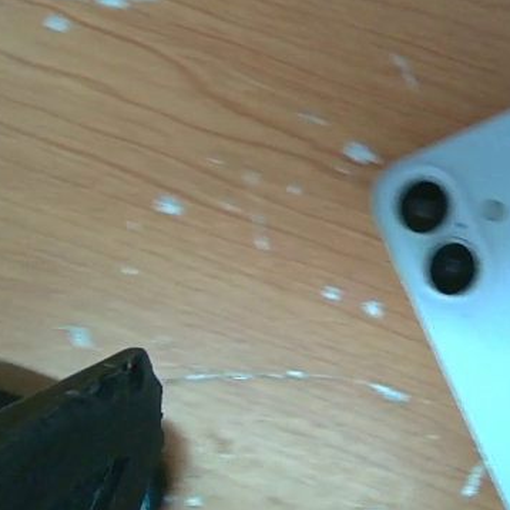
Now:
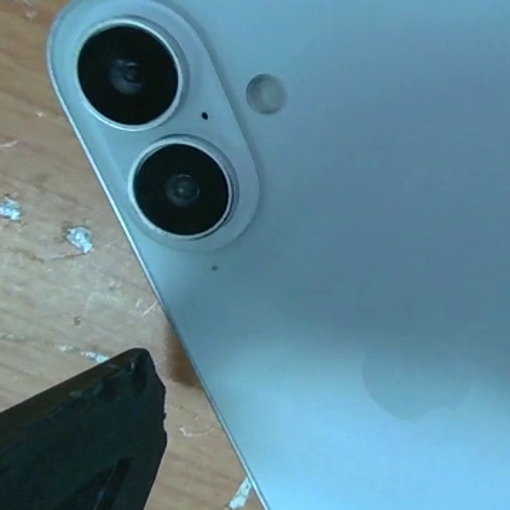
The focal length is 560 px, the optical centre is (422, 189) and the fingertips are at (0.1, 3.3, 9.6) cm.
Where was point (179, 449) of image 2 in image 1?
[430, 452]
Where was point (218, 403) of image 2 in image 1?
[467, 408]
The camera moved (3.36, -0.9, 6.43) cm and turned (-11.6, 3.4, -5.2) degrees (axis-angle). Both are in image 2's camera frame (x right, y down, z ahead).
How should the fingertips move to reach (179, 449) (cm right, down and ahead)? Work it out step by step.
Same point in image 1: (430, 452)
Lens distortion: small
Without the rotation = (430, 452) rotated by (11.6, -3.4, 5.2) degrees = (380, 323)
Shift in x = 380 - 179 = 201 px
Pixels from centre = 380 - 422 = -42 px
Depth = (focal length * move right - pixels from centre * move ahead) / shift = (560 * 3.36 - (-42) * 6.43) / 201 = (1881.6 - (-270.06)) / 201 = 2151.66 / 201 = 10.7 cm
Right of the camera = (x - centre x) * depth / focal length = (179 - 422) * 10.7 / 560 = -4.6 cm
Down from the camera = (y - centre y) * depth / focal length = (449 - 189) * 10.7 / 560 = 5.0 cm
From the fingertips = (right, down, depth) - fingertips = (-4.6, 5.0, 10.7) - (0.1, 3.3, 9.6) = (-4.7, 1.7, 1.1) cm
Between the fingers? no
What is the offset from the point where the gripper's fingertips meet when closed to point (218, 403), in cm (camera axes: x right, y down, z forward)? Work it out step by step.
Same point in image 1: (467, 408)
Lens distortion: small
Without the rotation = (467, 408) rotated by (11.6, -3.4, 5.2) degrees = (418, 287)
Shift in x = 418 - 218 = 200 px
Pixels from centre = 418 - 422 = -4 px
Depth = (focal length * move right - pixels from centre * move ahead) / shift = (560 * 3.36 - (-4) * 6.43) / 200 = (1881.6 - (-25.72)) / 200 = 1907.32 / 200 = 9.5 cm
Right of the camera = (x - centre x) * depth / focal length = (218 - 422) * 9.5 / 560 = -3.5 cm
Down from the camera = (y - centre y) * depth / focal length = (403 - 189) * 9.5 / 560 = 3.6 cm
From the fingertips = (right, down, depth) - fingertips = (-3.5, 3.6, 9.5) - (0.1, 3.3, 9.6) = (-3.6, 0.3, -0.1) cm
Between the fingers? maybe
